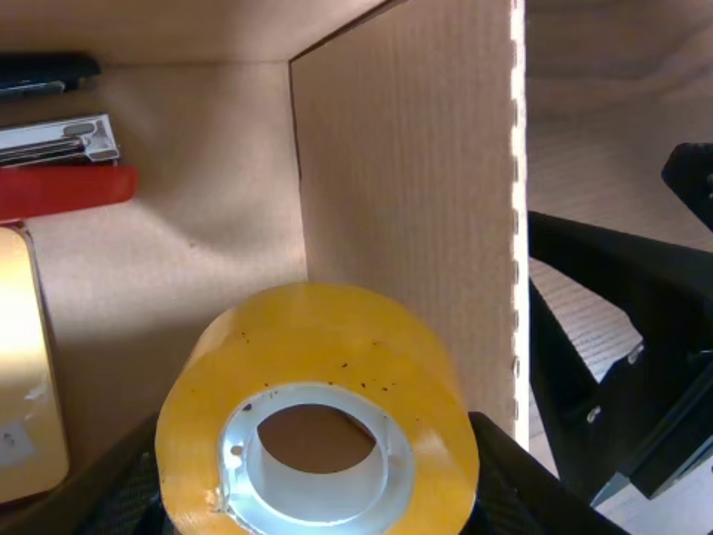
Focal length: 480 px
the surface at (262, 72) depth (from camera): 0.165 m
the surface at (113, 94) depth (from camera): 0.142 m
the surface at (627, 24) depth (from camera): 0.255 m
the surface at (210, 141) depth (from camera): 0.160 m
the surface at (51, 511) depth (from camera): 0.055 m
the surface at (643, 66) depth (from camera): 0.268 m
